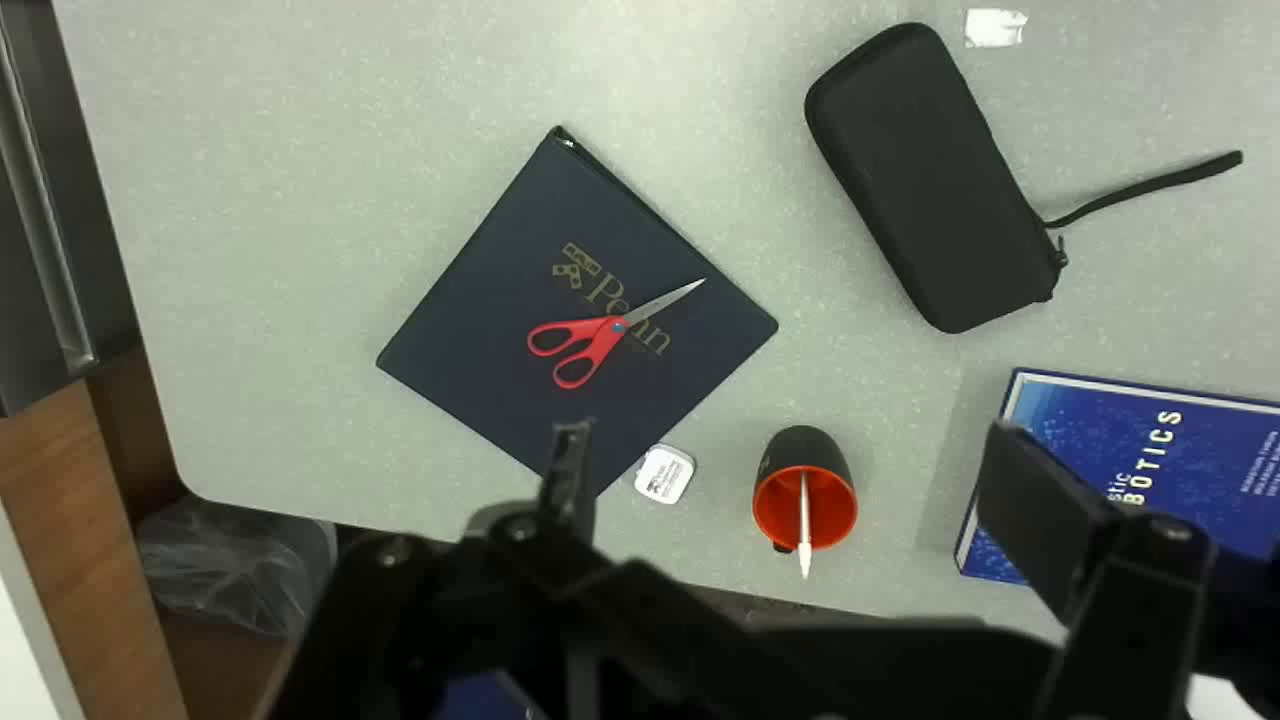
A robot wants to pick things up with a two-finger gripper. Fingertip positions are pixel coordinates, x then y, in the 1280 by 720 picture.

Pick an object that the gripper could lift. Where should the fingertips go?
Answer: [[748, 464], [822, 500]]

